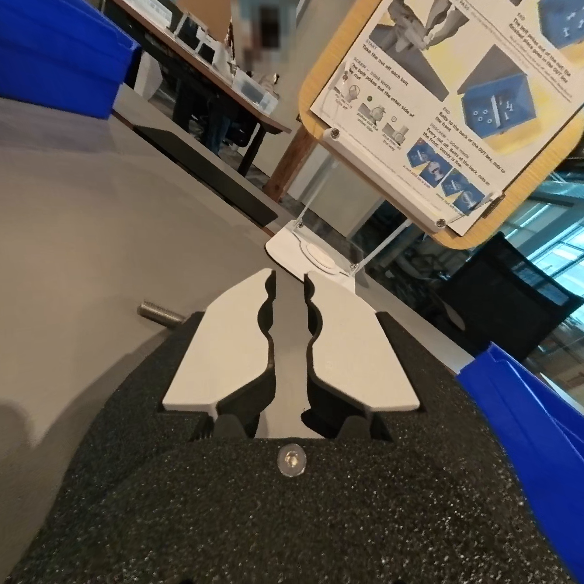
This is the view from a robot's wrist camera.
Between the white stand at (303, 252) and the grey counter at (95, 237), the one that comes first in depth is the grey counter.
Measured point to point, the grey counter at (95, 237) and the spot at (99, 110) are 10.1 in apart.
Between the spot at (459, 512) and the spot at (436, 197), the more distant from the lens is the spot at (436, 197).
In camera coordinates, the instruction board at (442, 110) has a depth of 12.8 in.
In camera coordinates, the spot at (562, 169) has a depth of 161.0 in.
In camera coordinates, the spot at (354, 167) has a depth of 13.7 in.
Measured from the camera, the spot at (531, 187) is 13.4 in away.
